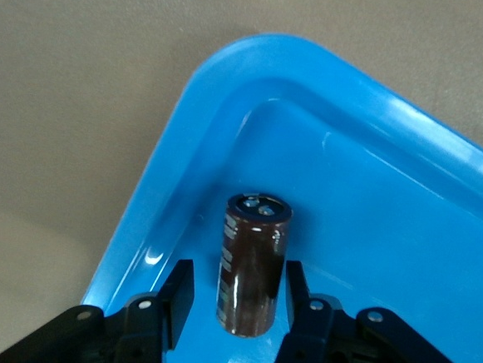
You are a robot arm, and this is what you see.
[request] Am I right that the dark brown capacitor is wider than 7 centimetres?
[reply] no
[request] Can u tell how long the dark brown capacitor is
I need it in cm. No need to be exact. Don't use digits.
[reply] seven centimetres
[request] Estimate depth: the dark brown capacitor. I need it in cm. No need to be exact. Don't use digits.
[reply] fourteen centimetres
